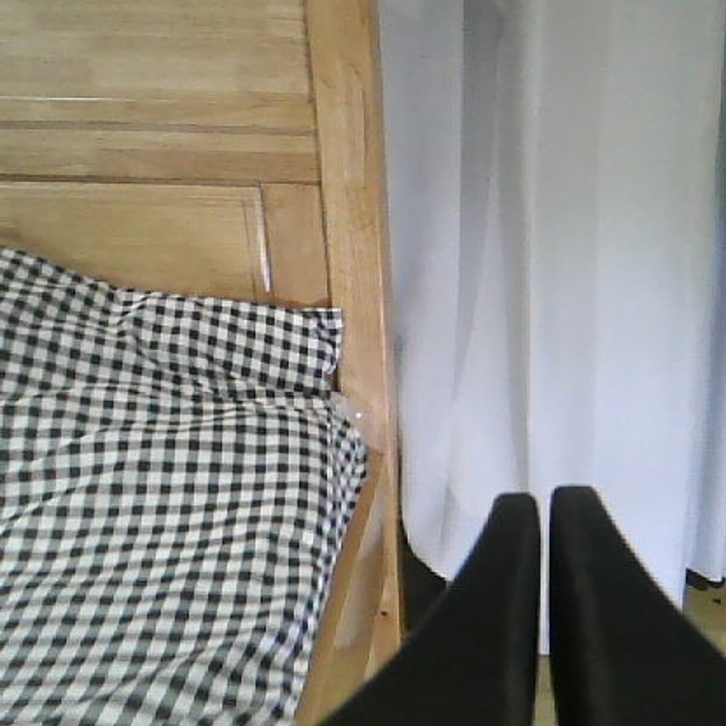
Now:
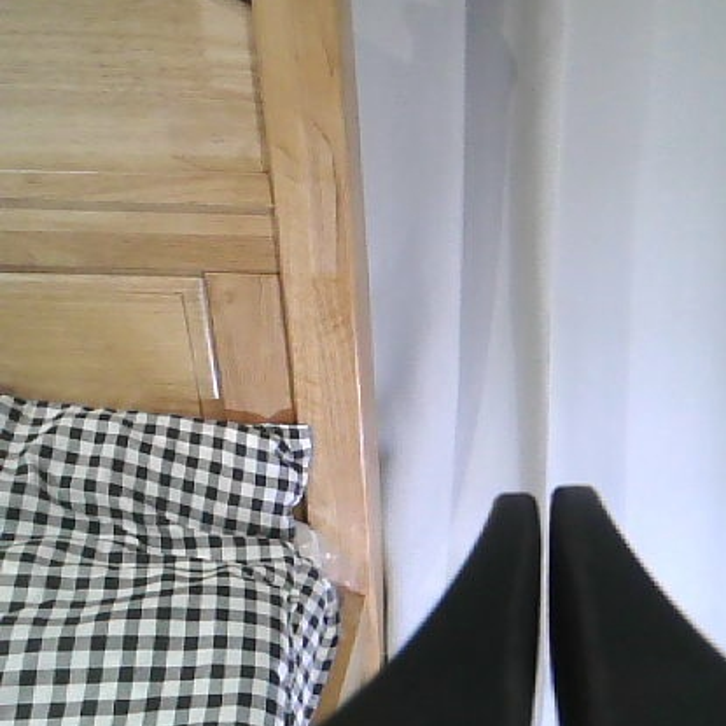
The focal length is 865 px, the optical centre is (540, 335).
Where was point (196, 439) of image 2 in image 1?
[253, 318]
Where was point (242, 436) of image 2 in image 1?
[289, 316]
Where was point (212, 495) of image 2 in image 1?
[266, 360]
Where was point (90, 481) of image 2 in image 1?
[172, 345]
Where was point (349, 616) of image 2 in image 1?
[372, 466]
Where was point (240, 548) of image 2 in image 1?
[289, 399]
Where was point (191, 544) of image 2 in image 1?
[252, 395]
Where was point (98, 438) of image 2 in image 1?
[178, 314]
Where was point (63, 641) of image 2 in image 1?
[168, 444]
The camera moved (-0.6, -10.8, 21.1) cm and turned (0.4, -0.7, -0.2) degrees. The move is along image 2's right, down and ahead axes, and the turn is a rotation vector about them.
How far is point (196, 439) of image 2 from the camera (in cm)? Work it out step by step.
Match in image 1: (253, 318)
Lens distortion: small
Without the rotation = (253, 318) rotated by (-0.4, 0.7, 0.2) degrees = (265, 323)
Parallax in y = 323 - 439 = -116 px
Pixels from centre = 323 - 335 = -12 px
Depth = (focal length * move down - pixels from centre * move ahead) / parallax = (865 * (-10.8) - (-12) * 21.1) / (-116) = (-9342 - (-253.2)) / (-116) = -9088.8 / (-116) = 78.4 cm
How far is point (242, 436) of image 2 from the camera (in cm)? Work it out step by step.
Match in image 1: (289, 316)
Lens distortion: small
Without the rotation = (289, 316) rotated by (-0.4, 0.7, 0.2) degrees = (301, 321)
Parallax in y = 321 - 436 = -115 px
Pixels from centre = 321 - 335 = -14 px
Depth = (focal length * move down - pixels from centre * move ahead) / parallax = (865 * (-10.8) - (-14) * 21.1) / (-115) = (-9342 - (-295.4)) / (-115) = -9046.6 / (-115) = 78.7 cm
